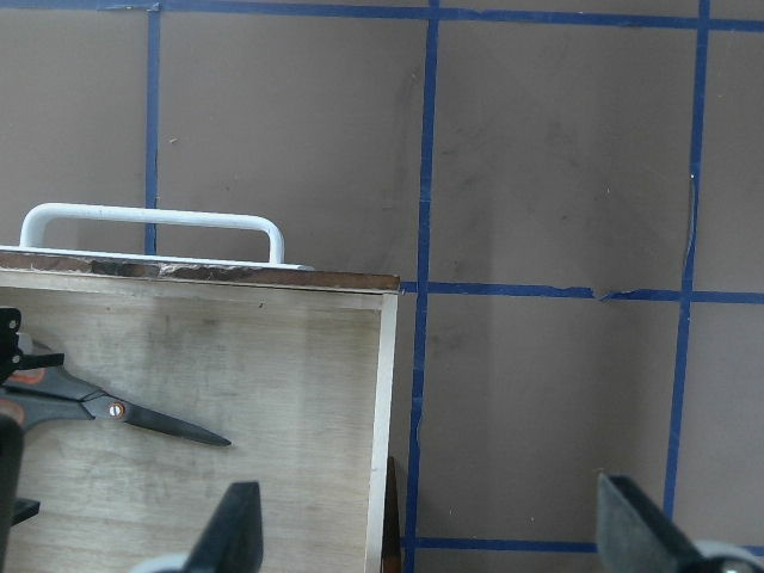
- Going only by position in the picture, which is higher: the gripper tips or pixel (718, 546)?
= The gripper tips
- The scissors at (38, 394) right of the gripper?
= No
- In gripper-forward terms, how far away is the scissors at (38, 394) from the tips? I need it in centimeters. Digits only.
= 20.7
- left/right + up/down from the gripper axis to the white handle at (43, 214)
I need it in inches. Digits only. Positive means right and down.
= (-9.0, -3.3)
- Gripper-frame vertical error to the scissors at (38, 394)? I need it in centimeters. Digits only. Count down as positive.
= 3.6
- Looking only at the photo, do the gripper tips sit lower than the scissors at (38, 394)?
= Yes
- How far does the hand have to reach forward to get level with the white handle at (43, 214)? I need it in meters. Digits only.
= 0.196
